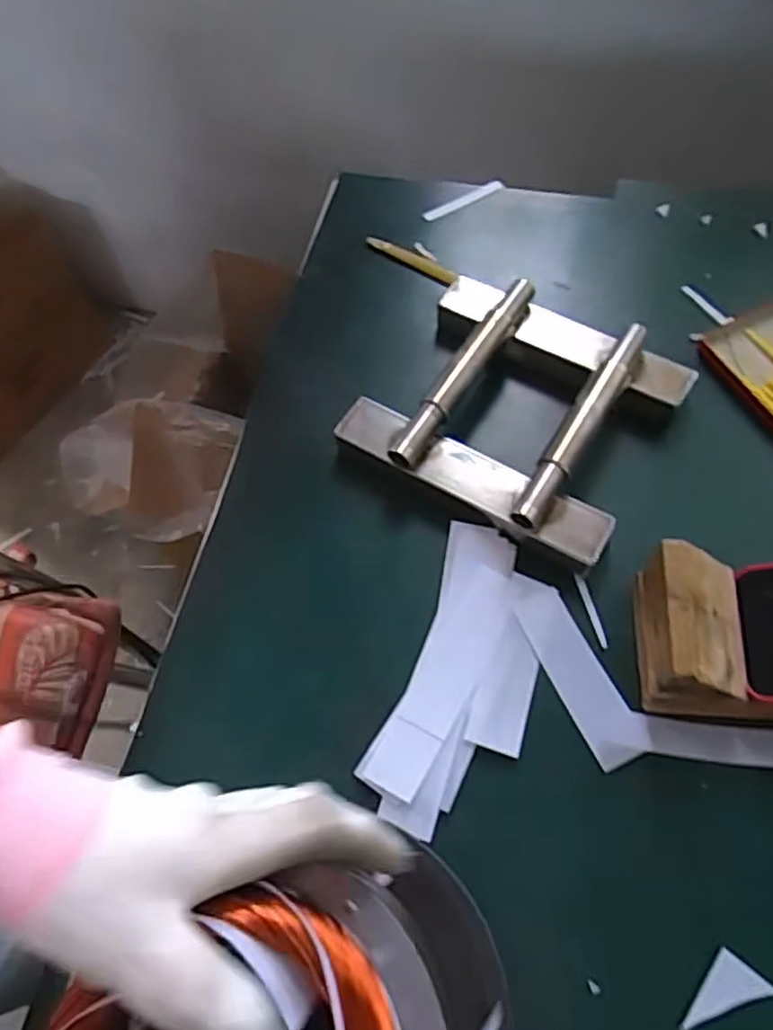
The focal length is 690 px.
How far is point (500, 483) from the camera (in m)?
0.467
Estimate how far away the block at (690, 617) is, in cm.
39.7
